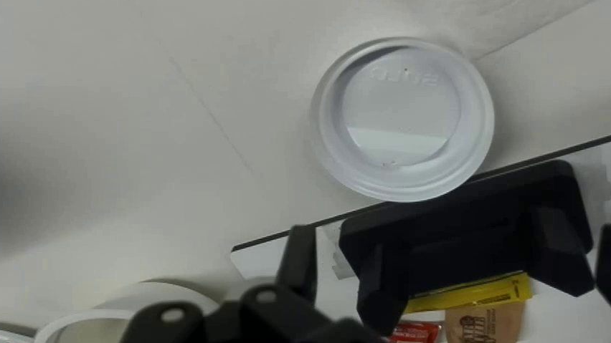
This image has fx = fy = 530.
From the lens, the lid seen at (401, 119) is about 27.1 centimeters away.
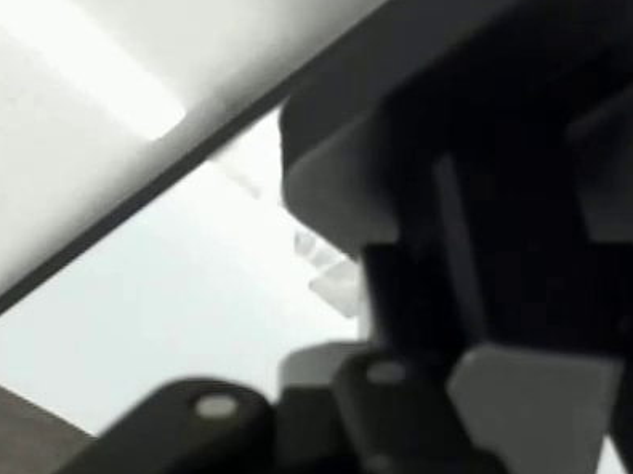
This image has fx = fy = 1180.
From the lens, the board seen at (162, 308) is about 22.1 centimeters away.
